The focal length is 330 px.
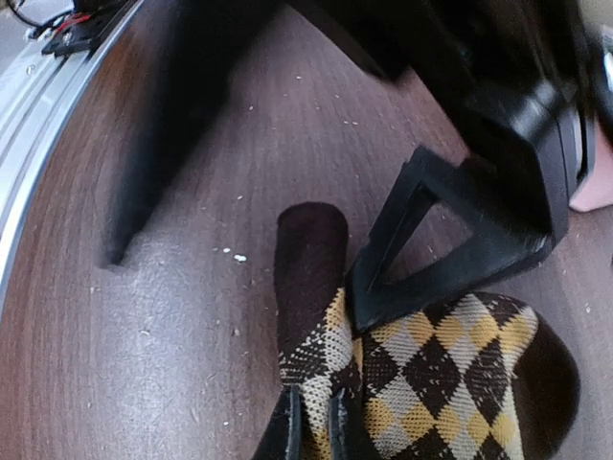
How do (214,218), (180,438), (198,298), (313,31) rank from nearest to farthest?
1. (180,438)
2. (198,298)
3. (214,218)
4. (313,31)

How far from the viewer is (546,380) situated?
0.107 meters

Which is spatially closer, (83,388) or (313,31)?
(83,388)

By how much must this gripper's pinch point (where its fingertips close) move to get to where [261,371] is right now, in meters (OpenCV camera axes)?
(-0.020, -0.001, 0.021)

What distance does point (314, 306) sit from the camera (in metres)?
0.096

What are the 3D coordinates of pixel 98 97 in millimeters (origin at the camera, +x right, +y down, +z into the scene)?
(-155, -95, 188)

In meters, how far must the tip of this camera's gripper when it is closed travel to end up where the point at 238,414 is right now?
0.033

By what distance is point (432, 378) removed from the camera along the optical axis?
4.35 inches

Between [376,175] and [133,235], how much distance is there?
0.417ft

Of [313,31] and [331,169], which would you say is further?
[313,31]

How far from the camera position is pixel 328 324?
0.092 m

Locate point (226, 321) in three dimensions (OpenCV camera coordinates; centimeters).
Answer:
(-3.3, 3.7, 12.1)

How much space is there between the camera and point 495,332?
0.122 metres

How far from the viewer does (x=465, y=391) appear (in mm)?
108

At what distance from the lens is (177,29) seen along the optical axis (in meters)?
0.250

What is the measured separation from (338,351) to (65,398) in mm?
113

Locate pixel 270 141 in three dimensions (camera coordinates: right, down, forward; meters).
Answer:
(-0.023, -0.048, 0.176)

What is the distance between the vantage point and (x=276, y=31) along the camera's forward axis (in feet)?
0.841

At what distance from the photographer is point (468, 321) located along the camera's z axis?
0.124 m

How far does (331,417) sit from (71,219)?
15.1cm

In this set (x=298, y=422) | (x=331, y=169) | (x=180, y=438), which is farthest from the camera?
(x=331, y=169)

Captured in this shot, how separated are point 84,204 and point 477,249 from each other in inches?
7.02

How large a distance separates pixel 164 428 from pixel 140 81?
22.1 cm

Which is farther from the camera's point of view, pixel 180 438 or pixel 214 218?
pixel 214 218

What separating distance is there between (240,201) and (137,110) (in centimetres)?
10.6

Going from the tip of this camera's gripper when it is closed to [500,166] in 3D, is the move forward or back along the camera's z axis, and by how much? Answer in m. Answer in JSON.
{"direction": "back", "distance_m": 0.019}

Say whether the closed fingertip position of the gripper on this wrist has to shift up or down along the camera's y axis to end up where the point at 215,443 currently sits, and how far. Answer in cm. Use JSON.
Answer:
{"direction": "down", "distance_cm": 2.3}
